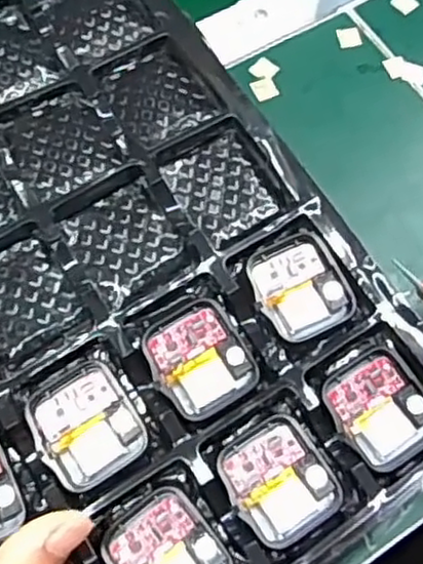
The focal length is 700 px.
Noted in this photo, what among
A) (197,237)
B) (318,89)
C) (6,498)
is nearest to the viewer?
(6,498)

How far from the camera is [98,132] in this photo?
0.319m

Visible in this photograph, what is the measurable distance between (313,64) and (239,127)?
0.187 m

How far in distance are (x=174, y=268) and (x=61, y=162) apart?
0.072m

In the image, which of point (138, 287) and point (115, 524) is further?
point (138, 287)

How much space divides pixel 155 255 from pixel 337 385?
0.300 feet

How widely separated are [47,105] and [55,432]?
0.150 m

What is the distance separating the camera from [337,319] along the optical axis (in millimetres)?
292

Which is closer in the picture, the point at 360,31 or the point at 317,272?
the point at 317,272

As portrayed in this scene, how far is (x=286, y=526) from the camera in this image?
26.4cm

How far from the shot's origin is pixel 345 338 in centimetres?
28.9

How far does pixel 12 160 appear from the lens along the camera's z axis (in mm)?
309

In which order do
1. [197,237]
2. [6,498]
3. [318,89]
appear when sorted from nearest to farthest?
[6,498] → [197,237] → [318,89]

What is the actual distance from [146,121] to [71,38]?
0.197ft

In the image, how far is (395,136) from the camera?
0.464m

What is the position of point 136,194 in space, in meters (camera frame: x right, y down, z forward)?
(-0.033, -0.038, 0.306)

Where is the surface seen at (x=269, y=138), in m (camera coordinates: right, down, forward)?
(0.026, -0.064, 0.311)

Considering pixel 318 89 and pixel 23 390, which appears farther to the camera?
pixel 318 89

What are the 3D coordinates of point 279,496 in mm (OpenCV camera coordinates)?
(26, 81, 268)

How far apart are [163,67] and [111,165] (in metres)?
0.059

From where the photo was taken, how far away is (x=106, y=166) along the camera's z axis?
312 millimetres

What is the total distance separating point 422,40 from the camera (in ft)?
1.603

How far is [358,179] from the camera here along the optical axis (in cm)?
45.5
